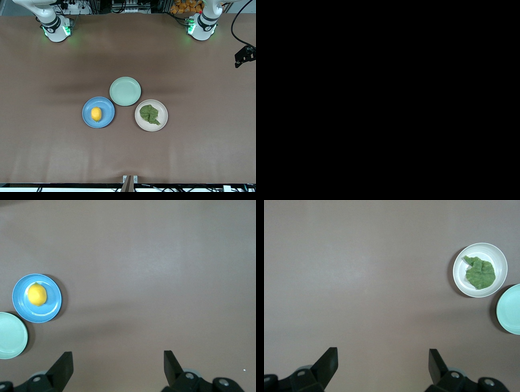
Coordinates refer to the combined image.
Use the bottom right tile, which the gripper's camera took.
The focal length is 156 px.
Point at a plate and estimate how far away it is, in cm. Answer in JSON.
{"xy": [500, 263], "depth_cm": 56.4}
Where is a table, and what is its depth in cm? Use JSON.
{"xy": [382, 358], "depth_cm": 63.3}
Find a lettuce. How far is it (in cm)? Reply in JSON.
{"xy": [480, 273], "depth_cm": 56.8}
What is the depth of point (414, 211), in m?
0.565
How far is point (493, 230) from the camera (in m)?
0.567
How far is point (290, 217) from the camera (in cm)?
57.6
